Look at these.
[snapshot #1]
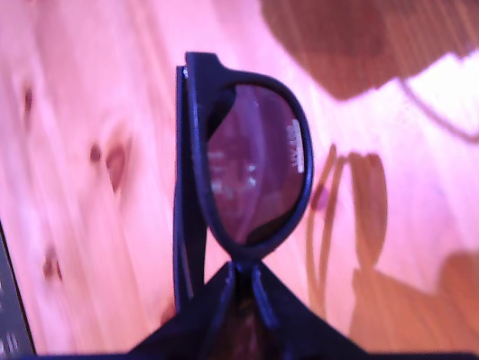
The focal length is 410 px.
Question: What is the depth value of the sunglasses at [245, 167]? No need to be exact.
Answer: 122 mm

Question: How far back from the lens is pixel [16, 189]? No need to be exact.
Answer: 409 mm

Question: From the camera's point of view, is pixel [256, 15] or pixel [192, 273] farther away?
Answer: pixel [256, 15]

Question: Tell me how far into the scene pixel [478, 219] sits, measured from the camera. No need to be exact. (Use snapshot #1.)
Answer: 211 mm

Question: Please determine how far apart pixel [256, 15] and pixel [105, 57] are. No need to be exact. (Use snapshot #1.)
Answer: 141 mm

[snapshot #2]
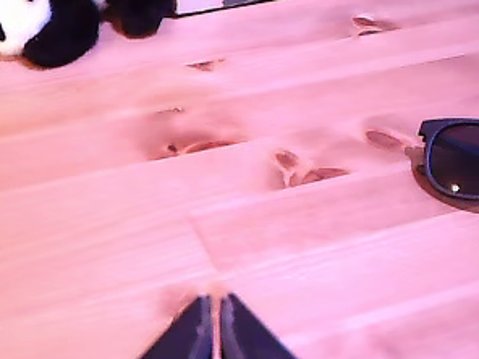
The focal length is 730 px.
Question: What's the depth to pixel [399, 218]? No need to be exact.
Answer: 415 mm

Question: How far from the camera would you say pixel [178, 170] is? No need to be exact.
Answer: 428 mm

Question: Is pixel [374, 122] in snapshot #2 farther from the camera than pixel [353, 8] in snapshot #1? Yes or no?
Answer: yes

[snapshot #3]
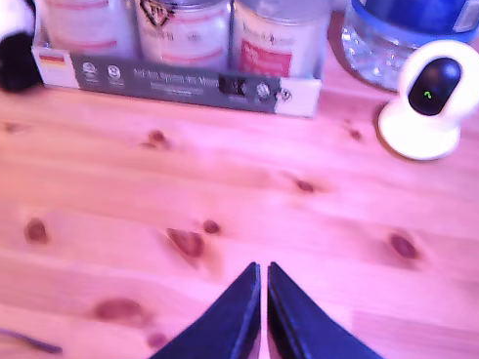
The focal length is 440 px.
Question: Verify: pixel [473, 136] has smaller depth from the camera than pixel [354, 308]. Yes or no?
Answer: no

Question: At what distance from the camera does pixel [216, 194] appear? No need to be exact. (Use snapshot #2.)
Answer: 416 mm

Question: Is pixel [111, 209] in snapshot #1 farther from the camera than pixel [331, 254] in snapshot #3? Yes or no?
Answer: no

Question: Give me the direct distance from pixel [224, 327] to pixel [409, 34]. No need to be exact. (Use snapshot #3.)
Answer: 469 mm

